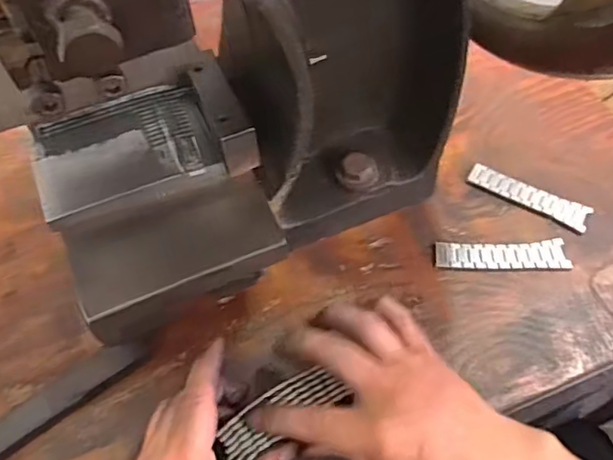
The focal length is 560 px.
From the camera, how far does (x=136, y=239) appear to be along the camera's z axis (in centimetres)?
30.5

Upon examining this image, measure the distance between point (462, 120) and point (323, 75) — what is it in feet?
0.55

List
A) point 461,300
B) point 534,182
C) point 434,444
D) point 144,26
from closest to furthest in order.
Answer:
point 144,26 → point 434,444 → point 461,300 → point 534,182

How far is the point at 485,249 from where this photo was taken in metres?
0.39

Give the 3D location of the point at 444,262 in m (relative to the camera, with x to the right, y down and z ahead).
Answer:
(0.096, 0.022, 0.383)

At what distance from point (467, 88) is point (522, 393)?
0.850ft

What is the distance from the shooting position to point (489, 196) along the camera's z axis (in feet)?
1.36

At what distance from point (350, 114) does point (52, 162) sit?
0.19m

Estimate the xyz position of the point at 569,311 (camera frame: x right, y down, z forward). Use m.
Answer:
(0.174, 0.054, 0.360)

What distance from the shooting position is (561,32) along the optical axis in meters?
0.27

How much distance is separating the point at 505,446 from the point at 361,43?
0.792 ft

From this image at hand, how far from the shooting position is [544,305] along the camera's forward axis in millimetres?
362

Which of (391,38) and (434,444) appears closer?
(434,444)

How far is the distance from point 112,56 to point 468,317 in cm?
27.4

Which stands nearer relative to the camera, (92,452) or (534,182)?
(92,452)

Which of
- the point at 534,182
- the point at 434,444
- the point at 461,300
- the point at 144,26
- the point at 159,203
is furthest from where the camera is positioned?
the point at 534,182

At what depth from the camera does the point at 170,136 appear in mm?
332

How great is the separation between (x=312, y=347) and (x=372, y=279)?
9.5 cm

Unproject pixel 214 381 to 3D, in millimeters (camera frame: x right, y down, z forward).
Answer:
(-48, 79, 293)

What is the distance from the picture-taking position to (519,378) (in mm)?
341

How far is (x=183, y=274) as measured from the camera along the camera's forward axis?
0.30 metres

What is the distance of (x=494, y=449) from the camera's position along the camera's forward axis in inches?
11.10

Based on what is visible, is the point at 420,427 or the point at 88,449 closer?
the point at 420,427
